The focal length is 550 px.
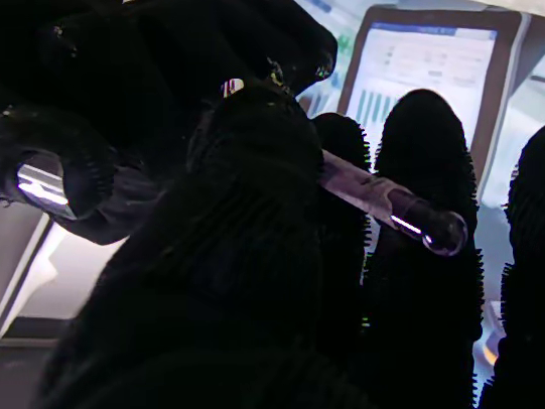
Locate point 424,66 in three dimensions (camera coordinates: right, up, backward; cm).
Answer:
(25.0, 22.7, -87.3)

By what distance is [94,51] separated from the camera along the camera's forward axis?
0.179m

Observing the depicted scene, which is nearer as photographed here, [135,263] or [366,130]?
[135,263]

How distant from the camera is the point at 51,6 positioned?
203mm

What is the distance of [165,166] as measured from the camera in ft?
0.577

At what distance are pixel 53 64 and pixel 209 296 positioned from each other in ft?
0.453

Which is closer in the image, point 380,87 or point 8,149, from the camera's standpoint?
point 8,149

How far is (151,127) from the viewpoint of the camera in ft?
0.576

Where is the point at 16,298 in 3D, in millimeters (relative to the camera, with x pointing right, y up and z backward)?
(-660, -252, -1686)

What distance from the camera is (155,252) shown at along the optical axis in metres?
0.074

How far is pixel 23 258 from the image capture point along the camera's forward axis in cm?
169.5

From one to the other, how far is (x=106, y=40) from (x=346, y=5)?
3.261ft

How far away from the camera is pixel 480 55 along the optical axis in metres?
0.780

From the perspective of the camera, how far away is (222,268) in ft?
0.236

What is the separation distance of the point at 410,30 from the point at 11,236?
4.579 feet

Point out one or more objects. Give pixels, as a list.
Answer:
- clear rod (394,205)
